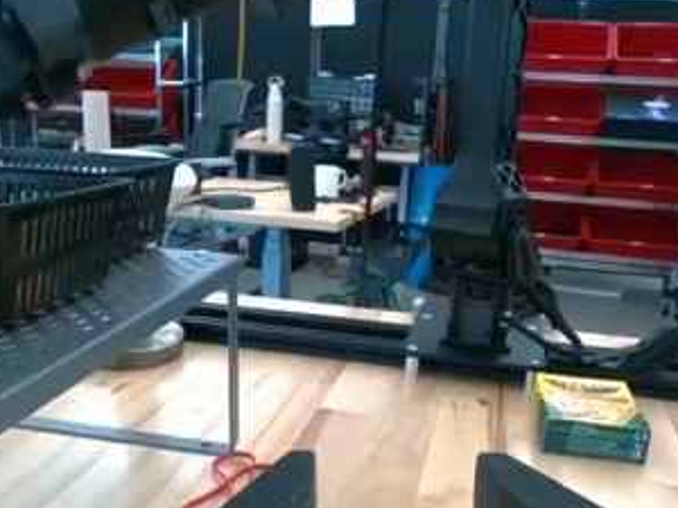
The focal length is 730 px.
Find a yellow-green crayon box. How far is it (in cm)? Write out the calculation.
Pixel: (590, 421)
Opposite edges: (538, 412), (648, 424)
Size in pixels = √((648 − 538)² + (424 − 412)²) = 111 px
Actual size ≈ 7.7 cm
Distance = focal length × actual size ÷ size in pixels = 730 × 7.7 ÷ 111 = 50.6 cm
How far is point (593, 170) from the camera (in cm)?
369.5
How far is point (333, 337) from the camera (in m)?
0.70
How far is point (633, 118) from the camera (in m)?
3.63
